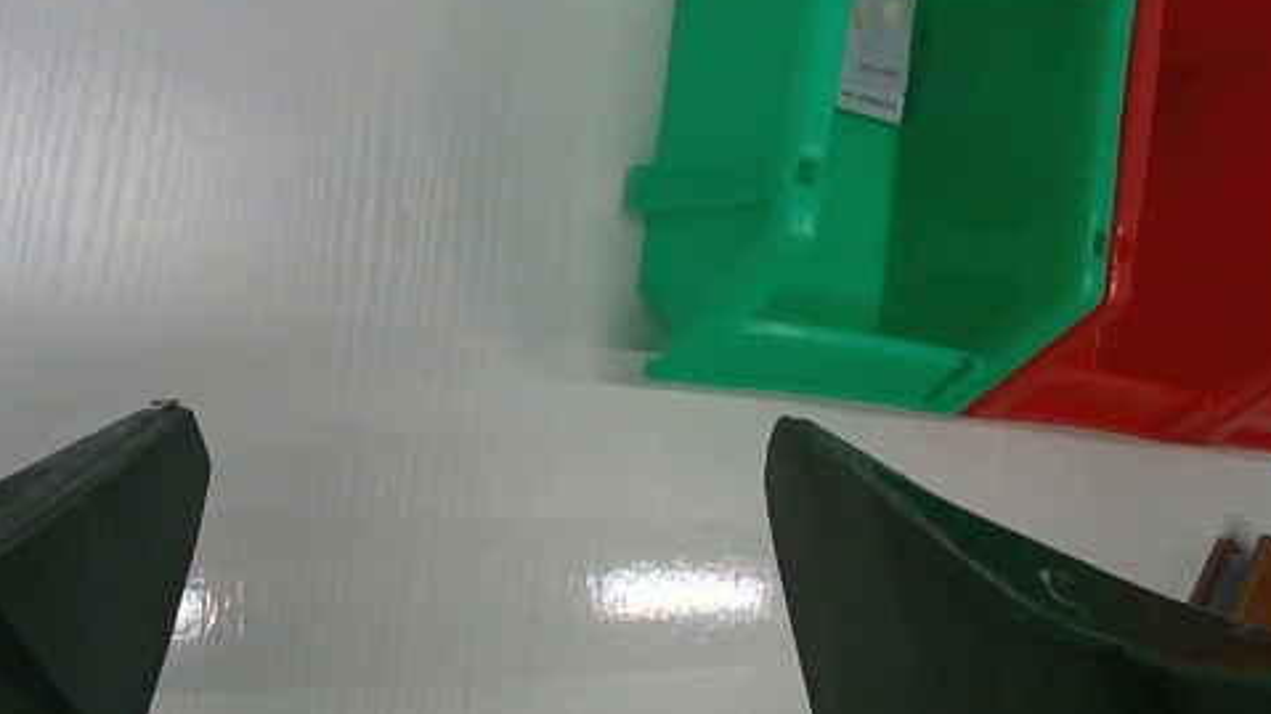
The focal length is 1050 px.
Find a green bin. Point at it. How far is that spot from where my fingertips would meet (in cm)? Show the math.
Where the fingertips would meet: at (479, 418), depth ≈ 15.0 cm
Green bin: at (839, 253), depth ≈ 35.0 cm
Forward = object depth - fingertip depth = 35.0 - 15.0 = 20.0 cm
Right of the fingertips ≈ 11.5 cm
Down from the fingertips ≈ -3.3 cm
Distance = √(forward² + right² + down²) = √(20.0² + 11.5² + (-3.3)²) = 23.3 cm
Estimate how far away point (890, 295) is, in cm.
35.5
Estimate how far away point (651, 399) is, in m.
0.323
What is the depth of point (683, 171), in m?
0.289
